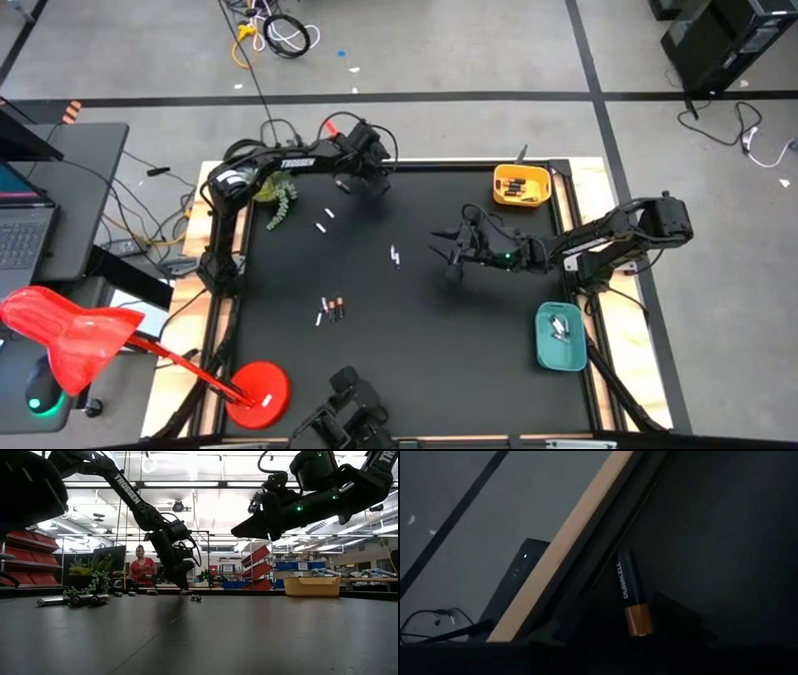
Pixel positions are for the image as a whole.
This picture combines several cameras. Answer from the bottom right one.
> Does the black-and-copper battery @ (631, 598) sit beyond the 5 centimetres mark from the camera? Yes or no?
yes
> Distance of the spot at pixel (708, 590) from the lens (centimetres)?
Its depth is about 11.7 centimetres.
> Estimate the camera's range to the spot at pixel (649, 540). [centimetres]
Depth: 12.7 centimetres.
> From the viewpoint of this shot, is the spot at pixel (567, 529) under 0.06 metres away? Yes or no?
no
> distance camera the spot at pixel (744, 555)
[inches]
Roughly 4.7 inches.
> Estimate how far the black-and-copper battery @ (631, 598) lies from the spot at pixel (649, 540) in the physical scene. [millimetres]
It's about 39 millimetres.
